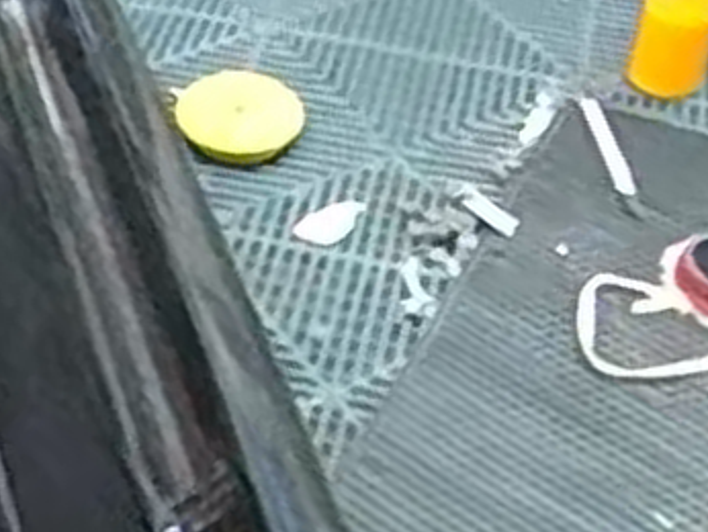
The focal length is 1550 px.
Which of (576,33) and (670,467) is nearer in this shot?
(670,467)

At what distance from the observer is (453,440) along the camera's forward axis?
1045 millimetres

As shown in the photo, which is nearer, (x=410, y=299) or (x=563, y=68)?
(x=410, y=299)

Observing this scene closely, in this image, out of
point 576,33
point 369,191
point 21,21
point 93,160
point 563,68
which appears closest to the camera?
point 93,160

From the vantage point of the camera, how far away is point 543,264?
1.150 m

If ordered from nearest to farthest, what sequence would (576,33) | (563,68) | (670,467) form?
(670,467)
(563,68)
(576,33)

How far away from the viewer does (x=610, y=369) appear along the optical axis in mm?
1087

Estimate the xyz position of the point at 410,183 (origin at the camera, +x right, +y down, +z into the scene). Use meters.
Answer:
(0.044, -0.065, 1.228)

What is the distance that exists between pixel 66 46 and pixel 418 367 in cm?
61.4

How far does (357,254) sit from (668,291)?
0.743ft

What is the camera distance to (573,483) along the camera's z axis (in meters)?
1.015

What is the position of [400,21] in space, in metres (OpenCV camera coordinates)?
(0.043, -0.229, 1.458)

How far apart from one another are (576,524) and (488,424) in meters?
0.103

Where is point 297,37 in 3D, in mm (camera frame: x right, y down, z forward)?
(-49, -201, 1360)

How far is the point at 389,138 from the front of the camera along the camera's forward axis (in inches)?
50.76

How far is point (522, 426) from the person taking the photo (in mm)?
1056

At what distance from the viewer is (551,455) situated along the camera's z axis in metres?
1.034

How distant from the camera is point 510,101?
1.352m

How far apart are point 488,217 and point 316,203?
13.2 cm

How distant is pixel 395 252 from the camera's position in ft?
3.837

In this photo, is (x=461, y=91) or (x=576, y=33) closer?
(x=461, y=91)

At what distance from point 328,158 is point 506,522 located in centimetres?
40.3

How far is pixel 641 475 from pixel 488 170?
1.031ft
